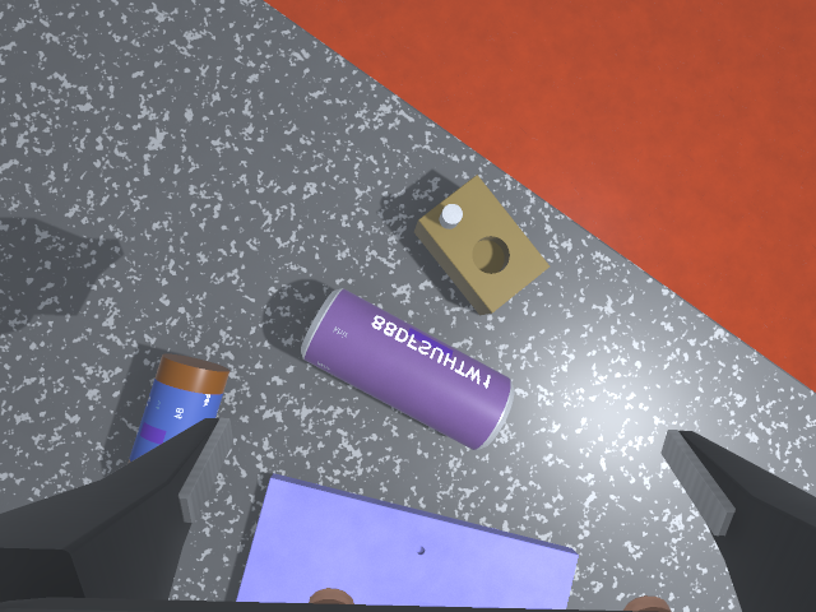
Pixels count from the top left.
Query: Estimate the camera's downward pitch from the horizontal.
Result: 85 deg.
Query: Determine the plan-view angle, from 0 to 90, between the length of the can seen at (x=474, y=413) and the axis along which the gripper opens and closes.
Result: 27 deg.
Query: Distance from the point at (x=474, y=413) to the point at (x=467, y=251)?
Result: 10.2 cm.
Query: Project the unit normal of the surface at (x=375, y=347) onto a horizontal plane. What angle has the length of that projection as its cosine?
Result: 84 deg.
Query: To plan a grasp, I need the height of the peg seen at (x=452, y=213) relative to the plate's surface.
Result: 1.5 cm.
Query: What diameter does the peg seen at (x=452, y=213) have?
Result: 1.3 cm.
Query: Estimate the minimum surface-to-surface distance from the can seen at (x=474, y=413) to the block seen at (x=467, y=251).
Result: 3.1 cm.
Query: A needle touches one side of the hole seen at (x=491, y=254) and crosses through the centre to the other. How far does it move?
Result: 2.5 cm.
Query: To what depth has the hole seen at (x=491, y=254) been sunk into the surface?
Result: 1.4 cm.
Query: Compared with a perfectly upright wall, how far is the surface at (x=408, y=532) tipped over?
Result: 90 deg.
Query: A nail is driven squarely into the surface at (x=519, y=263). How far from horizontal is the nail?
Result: 90 deg.
